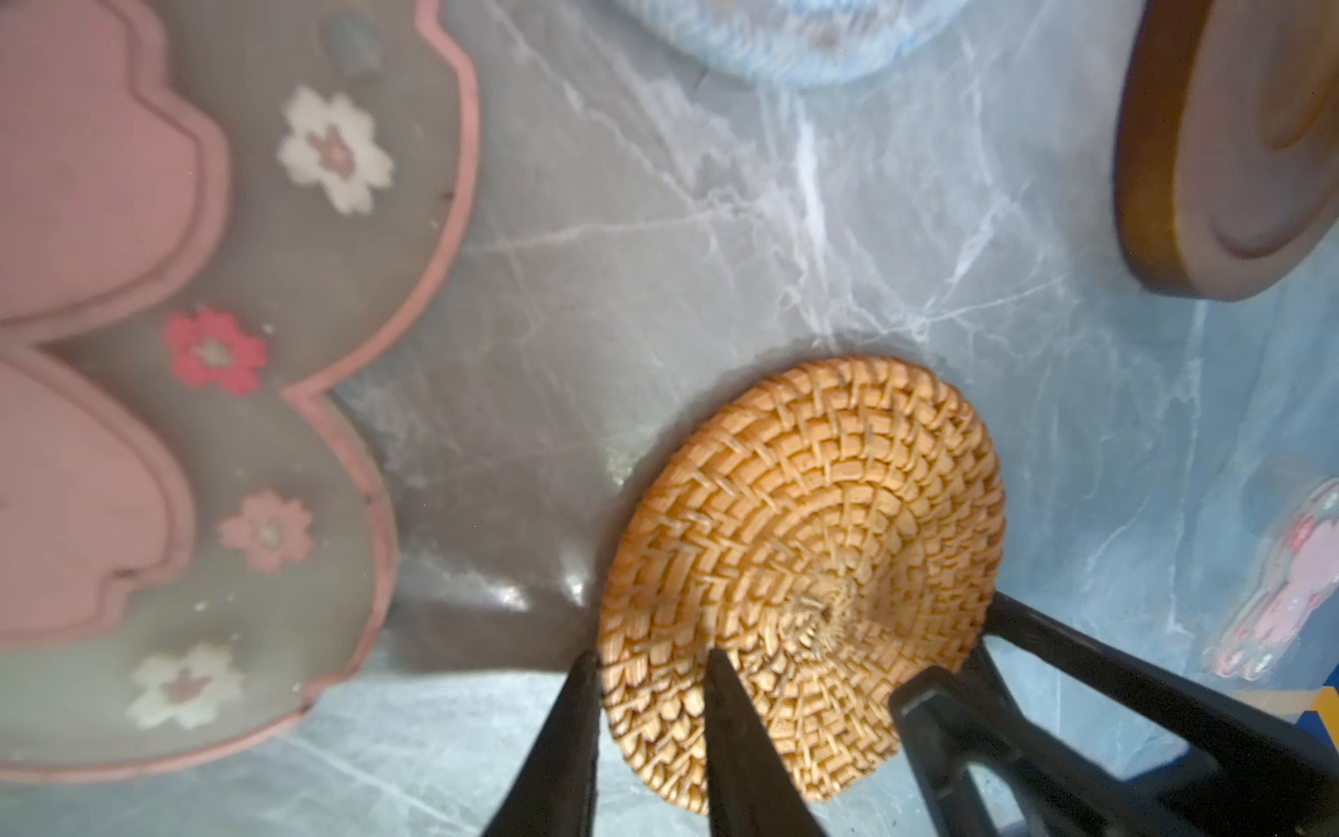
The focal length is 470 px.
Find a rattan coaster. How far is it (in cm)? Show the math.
Position in the image: (811, 545)
Endpoints: (649, 785), (948, 385)
Size in the image = √((948 − 649)² + (785 − 385)²) = 499 px
True size ≈ 10.5 cm
Depth = focal length × true size / size in the image = 470 × 10.5 / 499 = 9.9 cm
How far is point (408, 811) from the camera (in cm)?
9.5
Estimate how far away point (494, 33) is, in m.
0.061
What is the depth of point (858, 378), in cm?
9.5
